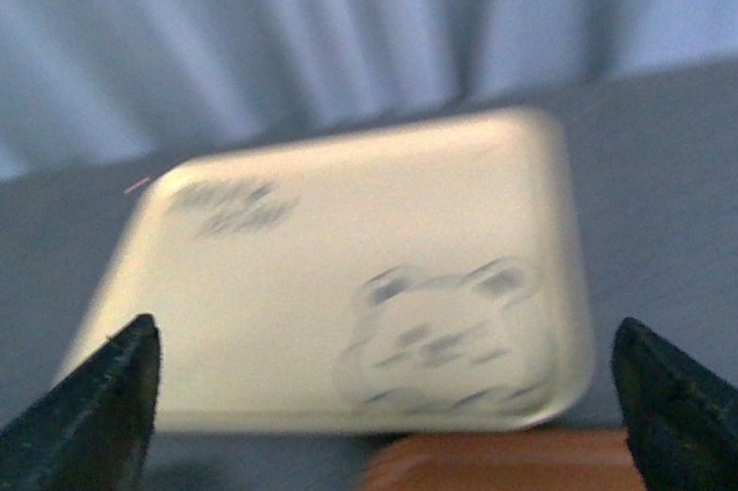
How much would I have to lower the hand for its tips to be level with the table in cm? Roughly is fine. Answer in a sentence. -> To bring its tips level with the table, the hand must descend 22 cm.
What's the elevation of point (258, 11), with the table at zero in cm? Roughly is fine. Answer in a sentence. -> Measured up from the table, point (258, 11) is at 10 cm.
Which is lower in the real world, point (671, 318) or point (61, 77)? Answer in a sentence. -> The one that's lower is point (671, 318).
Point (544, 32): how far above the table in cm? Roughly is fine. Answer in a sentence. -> Measured up from the table, point (544, 32) is at 4 cm.
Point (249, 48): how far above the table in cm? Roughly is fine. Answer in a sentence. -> Point (249, 48) is 7 cm above the table.
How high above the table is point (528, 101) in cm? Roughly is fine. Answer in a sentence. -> Point (528, 101) is 0 cm above the table.
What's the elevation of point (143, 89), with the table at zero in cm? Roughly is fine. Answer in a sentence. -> Point (143, 89) is 6 cm above the table.
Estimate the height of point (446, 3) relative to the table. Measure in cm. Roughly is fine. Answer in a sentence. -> Point (446, 3) is 8 cm above the table.
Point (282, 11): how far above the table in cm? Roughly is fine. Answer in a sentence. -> Measured up from the table, point (282, 11) is at 10 cm.
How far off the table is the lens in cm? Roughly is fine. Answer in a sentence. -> The camera is 31 cm above the table.
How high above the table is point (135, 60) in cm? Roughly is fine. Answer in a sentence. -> Measured up from the table, point (135, 60) is at 9 cm.
